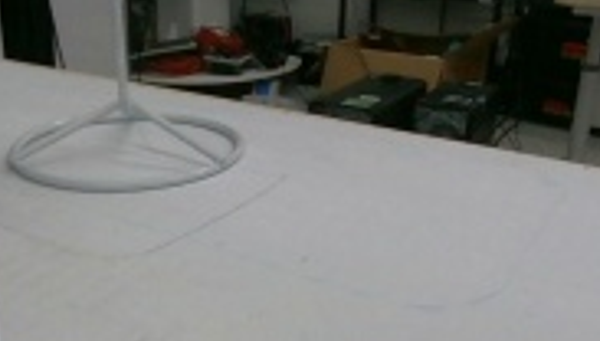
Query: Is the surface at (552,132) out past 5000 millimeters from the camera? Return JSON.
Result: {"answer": false}
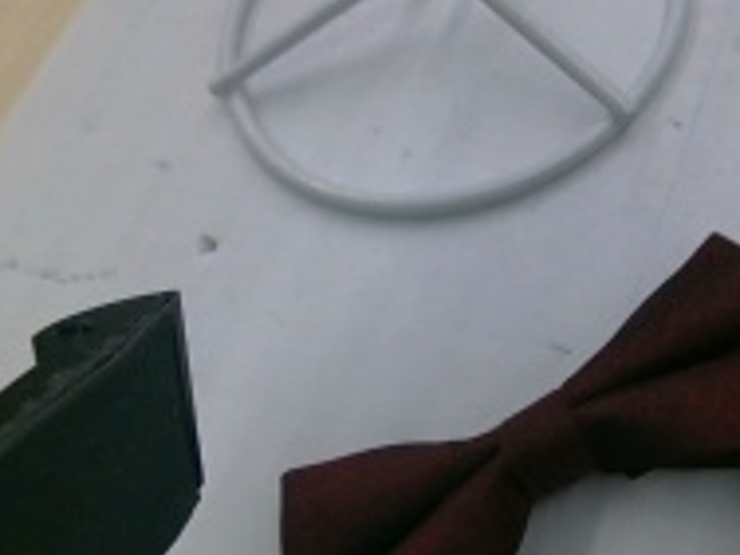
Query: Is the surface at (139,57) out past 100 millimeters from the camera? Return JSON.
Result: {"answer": true}
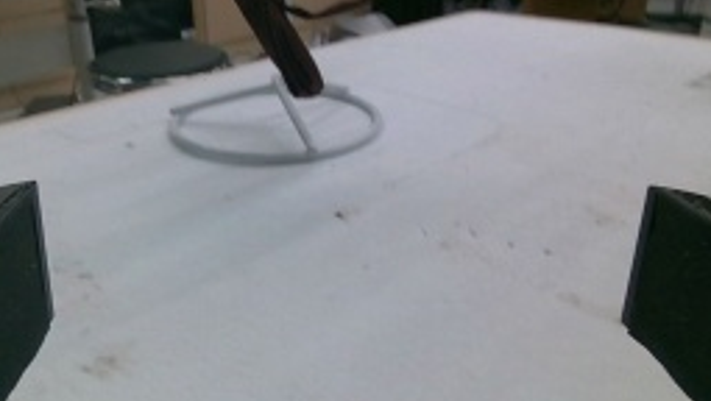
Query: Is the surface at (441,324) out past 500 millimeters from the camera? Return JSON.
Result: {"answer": false}
